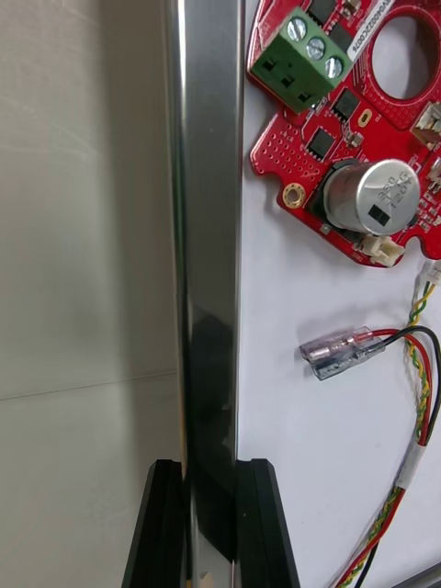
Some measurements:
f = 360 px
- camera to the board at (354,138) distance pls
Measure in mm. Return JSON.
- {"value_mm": 112}
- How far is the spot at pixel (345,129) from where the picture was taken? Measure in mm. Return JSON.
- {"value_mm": 110}
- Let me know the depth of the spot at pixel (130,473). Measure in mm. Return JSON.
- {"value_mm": 133}
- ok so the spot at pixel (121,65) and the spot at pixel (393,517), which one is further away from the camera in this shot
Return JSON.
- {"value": "spot at pixel (393,517)"}
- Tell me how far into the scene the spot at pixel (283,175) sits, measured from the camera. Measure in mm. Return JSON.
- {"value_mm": 109}
